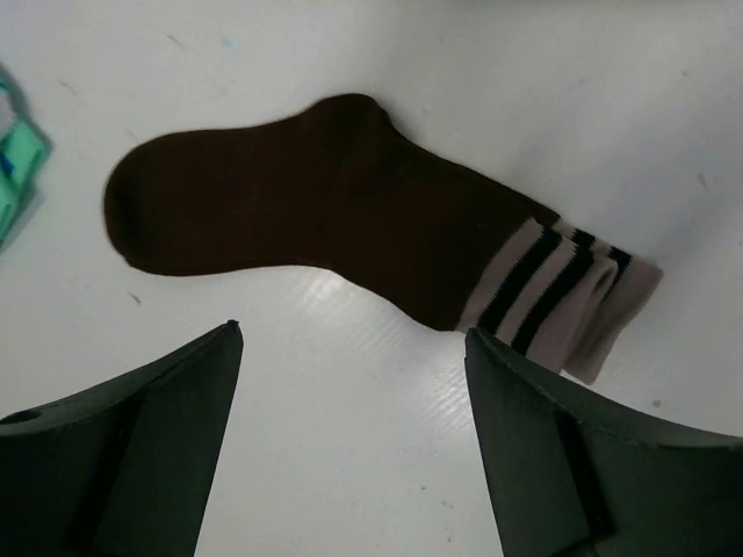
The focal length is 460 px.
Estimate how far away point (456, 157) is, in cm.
23.8
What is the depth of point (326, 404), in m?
0.28
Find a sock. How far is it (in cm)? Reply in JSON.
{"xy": [323, 188], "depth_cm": 25.6}
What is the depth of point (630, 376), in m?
0.23
